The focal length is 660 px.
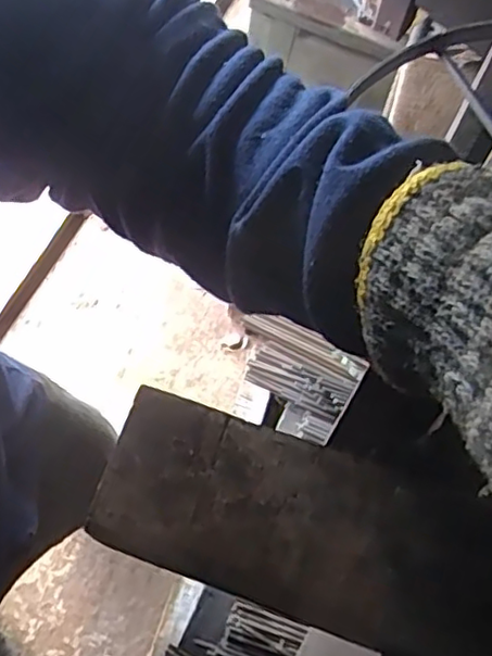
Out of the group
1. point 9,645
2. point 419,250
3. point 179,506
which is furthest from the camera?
point 9,645

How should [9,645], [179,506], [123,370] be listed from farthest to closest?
[123,370], [9,645], [179,506]

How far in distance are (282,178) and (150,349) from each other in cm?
112.4

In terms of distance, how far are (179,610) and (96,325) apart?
1.760ft

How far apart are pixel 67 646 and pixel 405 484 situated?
3.410 feet

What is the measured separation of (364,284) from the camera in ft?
0.60

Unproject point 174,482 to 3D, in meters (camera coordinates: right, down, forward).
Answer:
(-0.023, 0.048, 0.215)

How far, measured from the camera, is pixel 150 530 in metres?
0.21

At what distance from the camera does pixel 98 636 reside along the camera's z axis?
1103mm

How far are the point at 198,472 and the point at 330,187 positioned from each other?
9.8cm

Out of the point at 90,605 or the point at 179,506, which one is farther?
the point at 90,605

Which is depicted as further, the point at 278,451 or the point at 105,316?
the point at 105,316

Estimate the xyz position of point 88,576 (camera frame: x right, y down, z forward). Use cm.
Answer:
(-26.3, 40.8, 114.2)

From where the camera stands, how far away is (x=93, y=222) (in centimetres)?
140.2

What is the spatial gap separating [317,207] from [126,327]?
115.6 cm

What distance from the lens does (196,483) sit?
0.21 metres

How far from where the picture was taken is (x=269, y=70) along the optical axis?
24.0cm

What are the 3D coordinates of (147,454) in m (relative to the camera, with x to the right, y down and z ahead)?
(-0.032, 0.040, 0.217)

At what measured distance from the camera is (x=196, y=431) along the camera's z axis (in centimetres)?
22.1

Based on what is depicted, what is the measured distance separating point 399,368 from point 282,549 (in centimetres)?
6.7

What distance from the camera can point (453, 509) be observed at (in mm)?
218

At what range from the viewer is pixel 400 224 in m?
0.18
